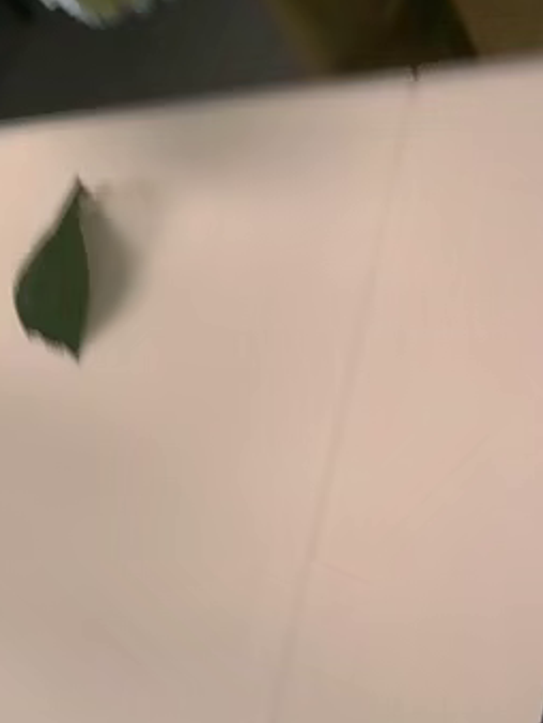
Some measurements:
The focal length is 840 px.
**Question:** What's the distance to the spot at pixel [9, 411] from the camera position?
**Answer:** 0.455 metres

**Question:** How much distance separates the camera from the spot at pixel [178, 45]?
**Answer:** 1.741 metres

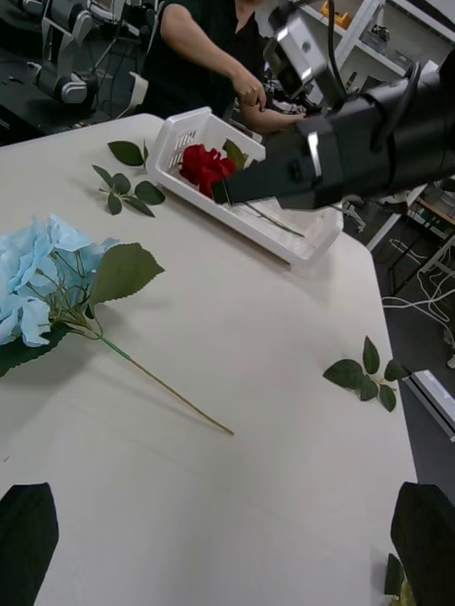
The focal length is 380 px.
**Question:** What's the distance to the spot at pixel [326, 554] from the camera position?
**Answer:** 0.342 metres

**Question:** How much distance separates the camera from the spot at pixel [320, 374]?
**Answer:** 0.539 metres

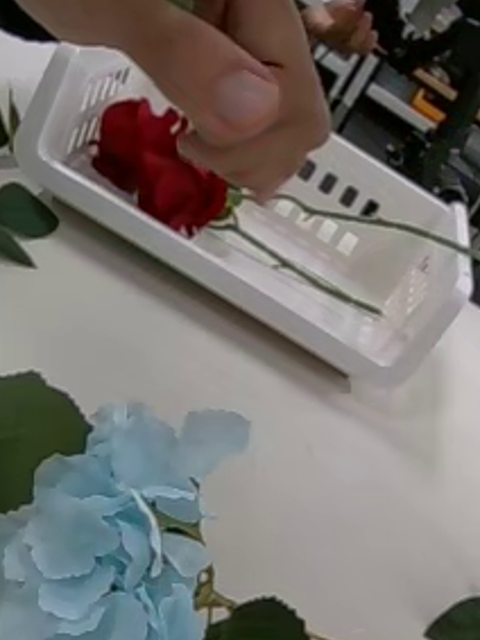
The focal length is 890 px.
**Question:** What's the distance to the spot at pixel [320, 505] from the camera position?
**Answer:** 0.582 metres

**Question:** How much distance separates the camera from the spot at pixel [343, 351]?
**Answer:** 0.715 metres

